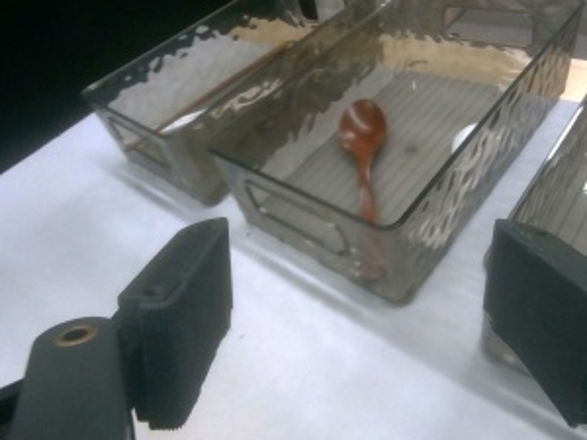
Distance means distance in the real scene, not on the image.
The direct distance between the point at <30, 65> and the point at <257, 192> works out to 44 centimetres.
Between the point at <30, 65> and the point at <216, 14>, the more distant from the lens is the point at <30, 65>.
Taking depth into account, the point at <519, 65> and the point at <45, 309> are 44 centimetres apart.
